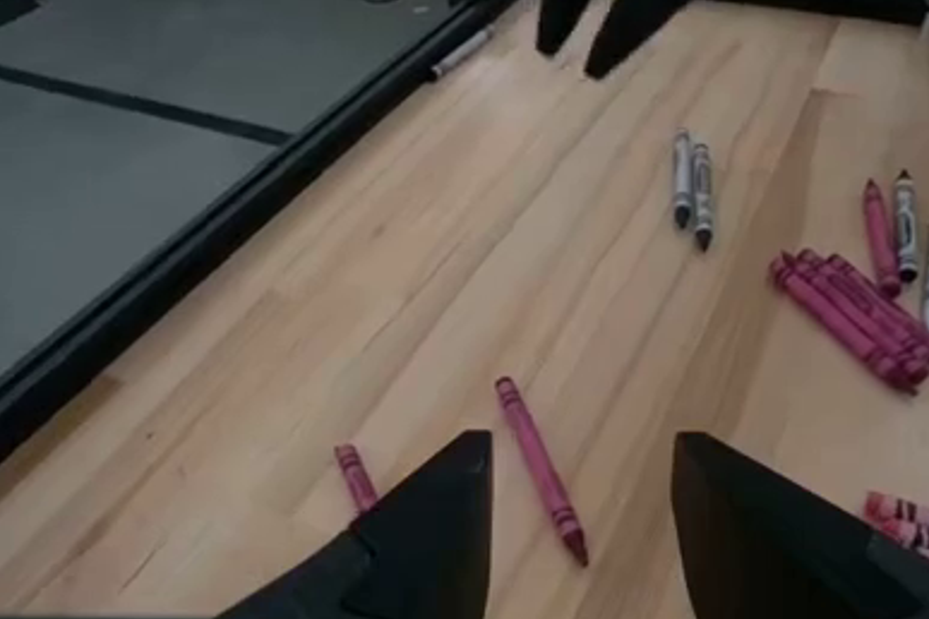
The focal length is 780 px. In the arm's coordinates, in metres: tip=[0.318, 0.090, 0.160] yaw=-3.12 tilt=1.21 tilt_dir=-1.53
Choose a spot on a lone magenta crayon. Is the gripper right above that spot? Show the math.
Lone magenta crayon: at (538, 466)
Going straight down, the gripper lands: below the image
Error right in the image: about -0.011 m
Error up in the image: about 0.125 m
Image right, in the arm's axes = (cos(yaw), sin(yaw)) = (cos(-3.12), sin(-3.12)) = (-1.000, -0.022)
Image up, in the arm's axes = (-sin(yaw), cos(yaw)) = (0.022, -1.000)
Move = error right * image right + error up * image up = -0.011 * (-1.000, -0.022) + 0.125 * (0.022, -1.000) = (0.014, -0.125) m
New position = tip + move = (0.318, 0.090) + (0.014, -0.125) = (0.332, -0.035) m
Length of the move = sqrt(0.014^2 + (-0.125)^2) = 0.126 m
Lined up (within 0.02 m)? 0.126 >= 0.02, so no
